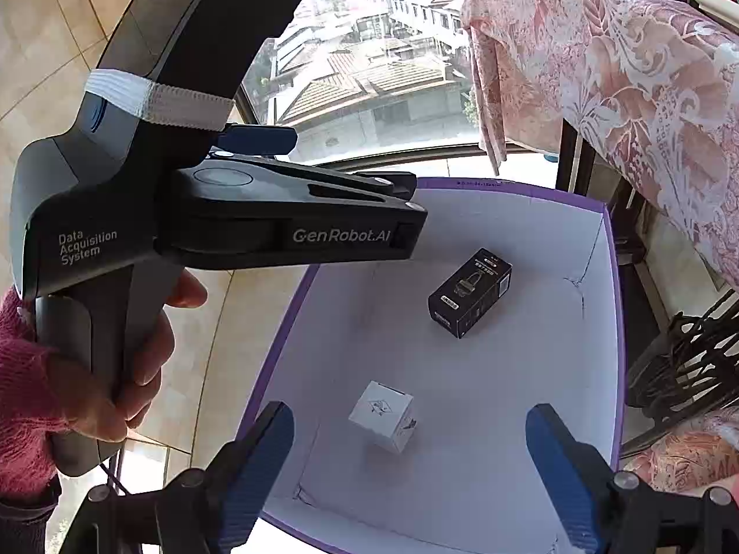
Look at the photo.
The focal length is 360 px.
For grasp planning: is the width of the black DORMI carton at (x=470, y=292) more than 7 cm?
A. Yes B. No
Answer: B. No
Hey, in this wrist-cam shot, is the small white box at (x=383, y=416) down or up from the black DORMI carton at (x=470, y=292)?
A. up B. down
Answer: B. down
